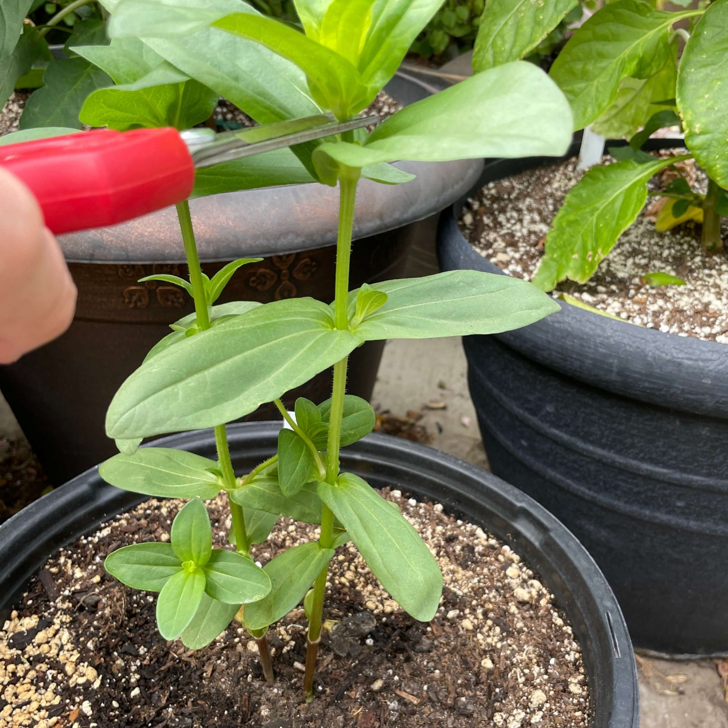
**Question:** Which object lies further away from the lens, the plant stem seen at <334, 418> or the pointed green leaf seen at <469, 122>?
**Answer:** the plant stem

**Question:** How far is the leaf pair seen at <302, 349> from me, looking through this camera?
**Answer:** 398mm

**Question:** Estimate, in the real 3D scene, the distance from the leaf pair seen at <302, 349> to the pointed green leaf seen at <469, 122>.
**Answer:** 106mm

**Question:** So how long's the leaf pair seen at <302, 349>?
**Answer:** 153mm

